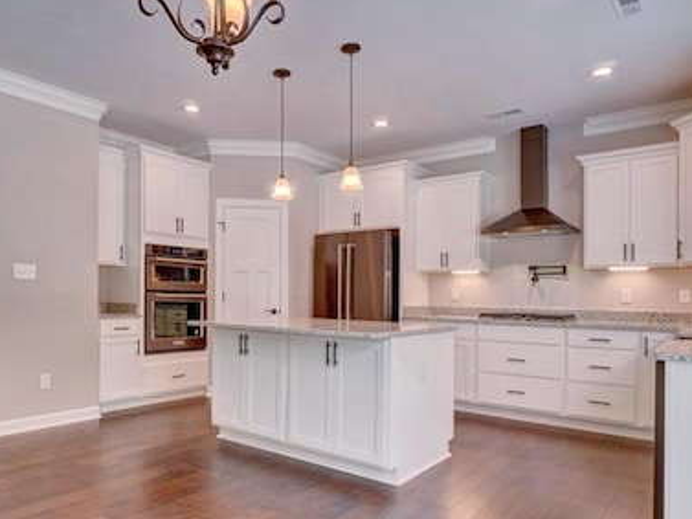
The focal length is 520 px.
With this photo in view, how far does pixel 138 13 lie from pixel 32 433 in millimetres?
3158

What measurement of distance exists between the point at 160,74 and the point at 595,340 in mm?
4073

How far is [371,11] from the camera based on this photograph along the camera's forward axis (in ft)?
10.2

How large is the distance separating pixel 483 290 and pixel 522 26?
291 cm

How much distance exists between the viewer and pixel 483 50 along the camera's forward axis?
12.0ft

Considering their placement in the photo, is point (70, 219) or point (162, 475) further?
point (70, 219)

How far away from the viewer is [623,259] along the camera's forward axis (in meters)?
4.67

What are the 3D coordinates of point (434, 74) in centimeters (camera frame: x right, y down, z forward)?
(63, -137, 402)

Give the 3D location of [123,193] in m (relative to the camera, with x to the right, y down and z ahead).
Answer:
(-2.23, -0.65, 5.05)

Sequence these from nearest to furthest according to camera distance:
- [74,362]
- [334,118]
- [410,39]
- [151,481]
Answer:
[151,481], [410,39], [74,362], [334,118]

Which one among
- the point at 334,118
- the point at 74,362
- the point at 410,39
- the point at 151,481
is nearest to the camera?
the point at 151,481

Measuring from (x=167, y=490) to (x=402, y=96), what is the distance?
11.3 ft

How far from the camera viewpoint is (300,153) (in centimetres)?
596

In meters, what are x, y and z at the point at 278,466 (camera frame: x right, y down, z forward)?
(-0.45, 1.34, 3.25)

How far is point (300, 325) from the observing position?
3391 mm

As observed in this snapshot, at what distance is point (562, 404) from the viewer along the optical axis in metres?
4.55

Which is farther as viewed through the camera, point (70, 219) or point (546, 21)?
point (70, 219)

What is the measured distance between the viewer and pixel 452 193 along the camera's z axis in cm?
557

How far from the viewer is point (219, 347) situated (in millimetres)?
3843

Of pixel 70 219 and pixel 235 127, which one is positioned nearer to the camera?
pixel 70 219

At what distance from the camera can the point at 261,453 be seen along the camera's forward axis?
11.5 ft

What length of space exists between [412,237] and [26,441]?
401cm

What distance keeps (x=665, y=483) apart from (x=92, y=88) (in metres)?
4.53
